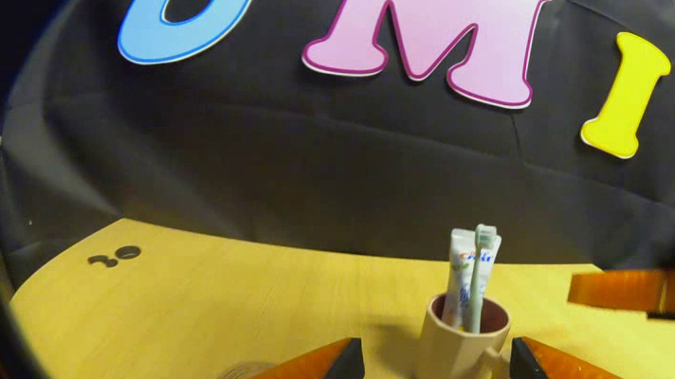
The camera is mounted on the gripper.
[request] What's the distance to the surface at (x=303, y=154) from the camera position?
Options: 46.5 cm | 25.5 cm | 14.0 cm | 84.8 cm
[reply] 46.5 cm
[request] Which is further off, the surface at (x=345, y=268) or the surface at (x=587, y=323)?
Options: the surface at (x=345, y=268) | the surface at (x=587, y=323)
[reply] the surface at (x=345, y=268)
[request] In this image, is the surface at (x=370, y=267) over 22 cm away from the camera?
Options: Yes | No
[reply] Yes
[request] So which is further, the surface at (x=484, y=152) or the surface at (x=186, y=282)?
Options: the surface at (x=484, y=152) | the surface at (x=186, y=282)
[reply] the surface at (x=484, y=152)
[request] The surface at (x=440, y=286) is less than 60 cm from camera, true?
Options: No | Yes
[reply] Yes
